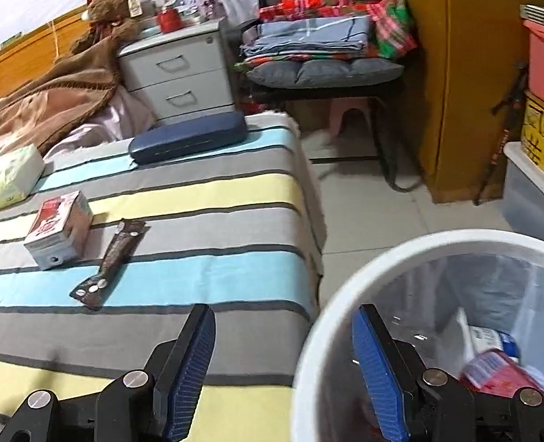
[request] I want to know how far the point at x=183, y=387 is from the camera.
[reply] roughly 7.7 centimeters
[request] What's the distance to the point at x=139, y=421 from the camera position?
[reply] roughly 6.3 centimeters
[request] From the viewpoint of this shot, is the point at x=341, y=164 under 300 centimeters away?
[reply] yes
